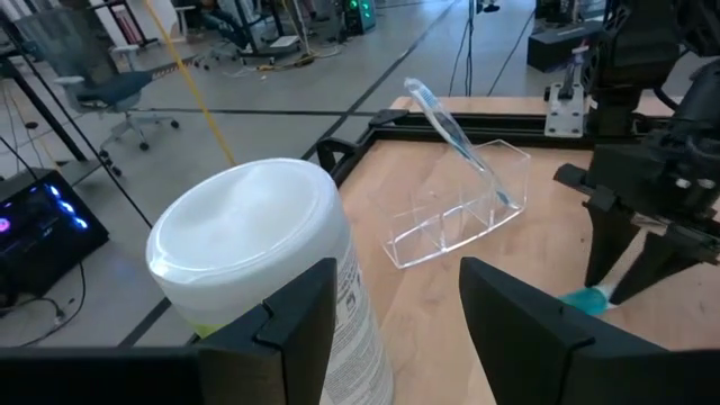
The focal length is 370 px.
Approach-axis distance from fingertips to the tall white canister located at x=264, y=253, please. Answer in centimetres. 5.1
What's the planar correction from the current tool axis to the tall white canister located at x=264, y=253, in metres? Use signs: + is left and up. +0.055, -0.021
